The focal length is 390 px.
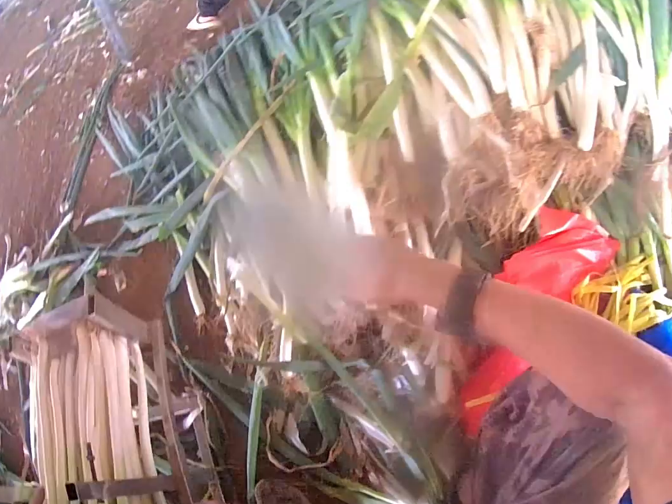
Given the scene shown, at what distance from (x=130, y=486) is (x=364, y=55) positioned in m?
0.856

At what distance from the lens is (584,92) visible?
21.31 inches

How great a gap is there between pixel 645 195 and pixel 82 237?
147.0 centimetres

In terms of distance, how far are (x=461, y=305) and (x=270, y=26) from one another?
2.633 feet

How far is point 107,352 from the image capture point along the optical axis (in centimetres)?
59.6

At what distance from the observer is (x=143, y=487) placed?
19.99 inches

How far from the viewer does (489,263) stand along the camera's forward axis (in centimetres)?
66.8

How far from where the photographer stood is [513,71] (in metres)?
0.555

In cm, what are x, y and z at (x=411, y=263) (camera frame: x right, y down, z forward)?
(7.3, 1.1, 37.7)

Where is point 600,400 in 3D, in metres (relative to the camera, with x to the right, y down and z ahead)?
(0.216, 0.125, 0.255)

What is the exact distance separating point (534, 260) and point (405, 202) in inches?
10.24

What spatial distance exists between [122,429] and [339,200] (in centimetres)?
53.7

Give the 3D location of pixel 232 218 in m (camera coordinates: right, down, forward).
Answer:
(-0.225, -0.073, 0.825)

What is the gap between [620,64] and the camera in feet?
1.747

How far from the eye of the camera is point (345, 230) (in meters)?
0.635

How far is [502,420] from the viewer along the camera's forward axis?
0.379 meters

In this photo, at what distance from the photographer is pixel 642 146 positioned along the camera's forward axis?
53.1 centimetres
